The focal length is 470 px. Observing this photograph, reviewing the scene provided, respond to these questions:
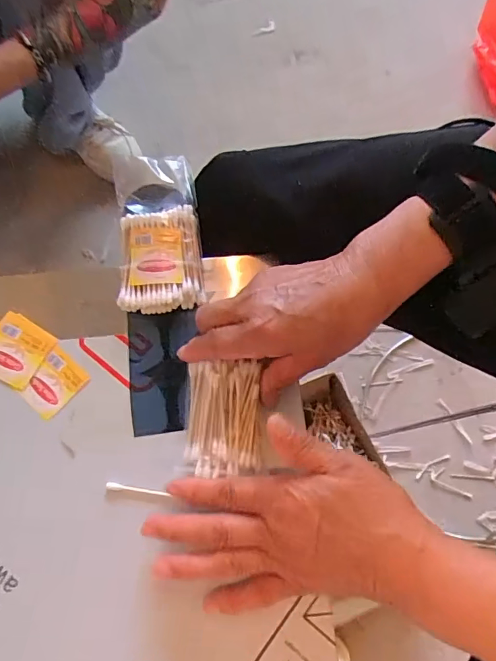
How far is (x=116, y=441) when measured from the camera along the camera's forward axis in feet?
1.091

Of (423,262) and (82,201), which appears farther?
(82,201)

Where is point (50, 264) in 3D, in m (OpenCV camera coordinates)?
(-0.359, -0.120, 0.846)

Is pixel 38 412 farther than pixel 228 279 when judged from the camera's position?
No

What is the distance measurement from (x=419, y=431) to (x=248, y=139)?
0.774 m

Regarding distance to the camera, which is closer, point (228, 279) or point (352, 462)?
point (352, 462)

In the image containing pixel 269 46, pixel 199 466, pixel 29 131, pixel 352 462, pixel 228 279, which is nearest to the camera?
pixel 352 462

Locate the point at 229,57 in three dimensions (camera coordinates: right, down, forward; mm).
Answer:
(-40, -592, 1011)

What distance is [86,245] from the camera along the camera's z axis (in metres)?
0.873

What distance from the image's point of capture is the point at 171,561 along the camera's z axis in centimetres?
28.1

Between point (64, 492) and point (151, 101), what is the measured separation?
35.82 inches

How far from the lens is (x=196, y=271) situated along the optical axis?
360 mm

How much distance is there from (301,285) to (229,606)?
20.7cm

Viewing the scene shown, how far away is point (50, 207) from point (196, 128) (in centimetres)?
40.5

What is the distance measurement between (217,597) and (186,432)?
107 mm

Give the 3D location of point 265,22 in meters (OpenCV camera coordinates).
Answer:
(0.038, -0.685, 1.036)

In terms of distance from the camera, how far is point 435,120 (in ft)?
3.436

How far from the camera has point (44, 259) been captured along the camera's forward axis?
841 millimetres

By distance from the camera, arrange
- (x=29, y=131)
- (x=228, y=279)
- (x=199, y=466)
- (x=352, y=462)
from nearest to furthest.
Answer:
1. (x=352, y=462)
2. (x=199, y=466)
3. (x=228, y=279)
4. (x=29, y=131)

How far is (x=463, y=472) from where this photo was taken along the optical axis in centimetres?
76.3

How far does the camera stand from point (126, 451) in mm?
331

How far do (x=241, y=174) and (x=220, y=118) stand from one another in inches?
30.27

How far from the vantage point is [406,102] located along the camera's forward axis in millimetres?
1059
